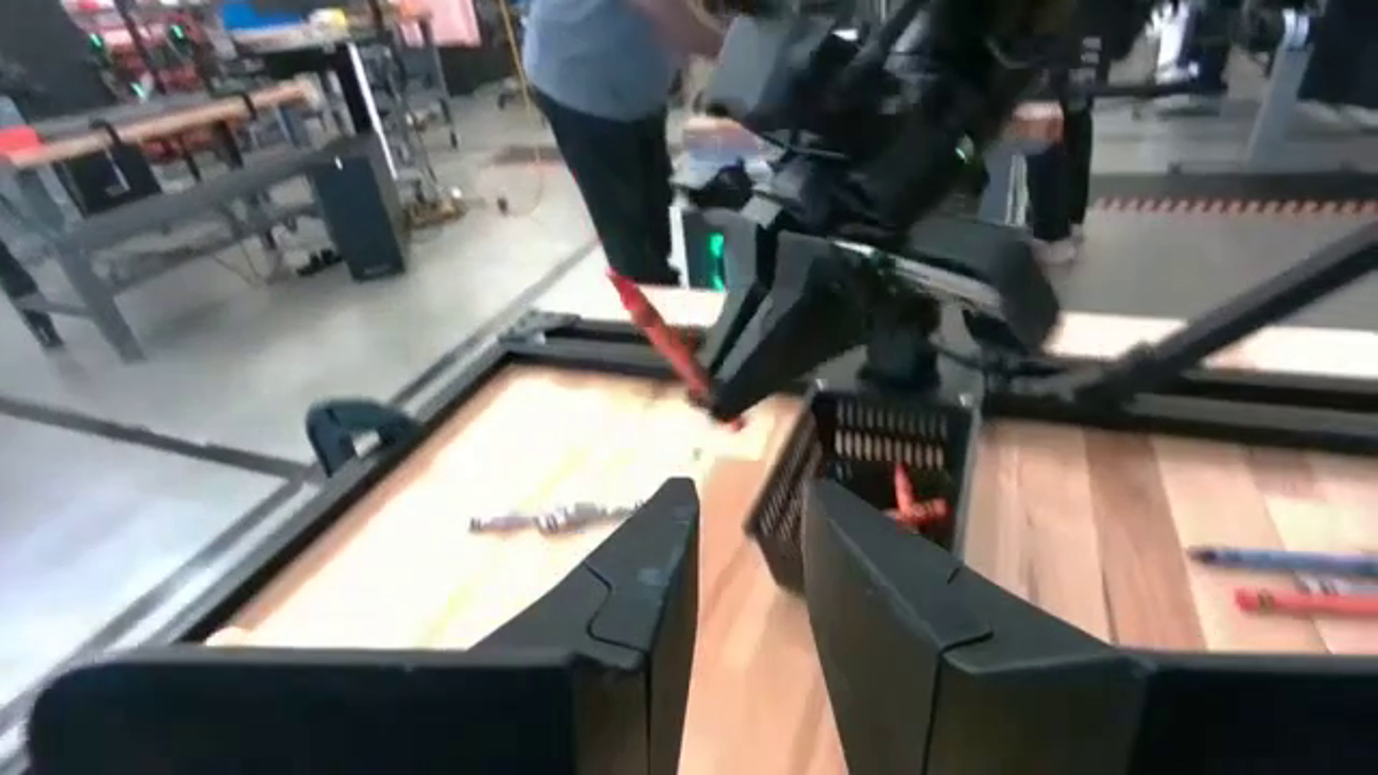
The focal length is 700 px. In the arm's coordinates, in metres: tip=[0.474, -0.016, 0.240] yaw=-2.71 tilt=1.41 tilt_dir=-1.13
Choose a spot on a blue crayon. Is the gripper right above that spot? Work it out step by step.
Blue crayon: at (1318, 562)
Spot straight below the gripper: below the image
Error right in the image: about 0.317 m
Error up in the image: about 0.205 m
Image right, in the arm's axes = (cos(yaw), sin(yaw)) = (cos(-2.71), sin(-2.71)) = (-0.908, -0.418)
Image up, in the arm's axes = (-sin(yaw), cos(yaw)) = (0.418, -0.908)
Move = error right * image right + error up * image up = 0.317 * (-0.908, -0.418) + 0.205 * (0.418, -0.908) = (-0.202, -0.319) m
Target = tip + move = (0.474, -0.016) + (-0.202, -0.319) = (0.272, -0.335) m
Length of the move = sqrt((-0.202)^2 + (-0.319)^2) = 0.378 m
Lined up (within 0.02 m)? 0.378 >= 0.02, so no
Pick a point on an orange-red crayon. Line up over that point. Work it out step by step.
Orange-red crayon: at (1271, 601)
Spot straight below the gripper: below the image
Error right in the image: about 0.275 m
Error up in the image: about 0.182 m
Image right, in the arm's axes = (cos(yaw), sin(yaw)) = (cos(-2.71), sin(-2.71)) = (-0.908, -0.418)
Image up, in the arm's axes = (-sin(yaw), cos(yaw)) = (0.418, -0.908)
Move = error right * image right + error up * image up = 0.275 * (-0.908, -0.418) + 0.182 * (0.418, -0.908) = (-0.174, -0.280) m
Target = tip + move = (0.474, -0.016) + (-0.174, -0.280) = (0.300, -0.296) m
Length of the move = sqrt((-0.174)^2 + (-0.280)^2) = 0.330 m
Lined up to begin with (within 0.02 m)? 0.330 >= 0.02, so no
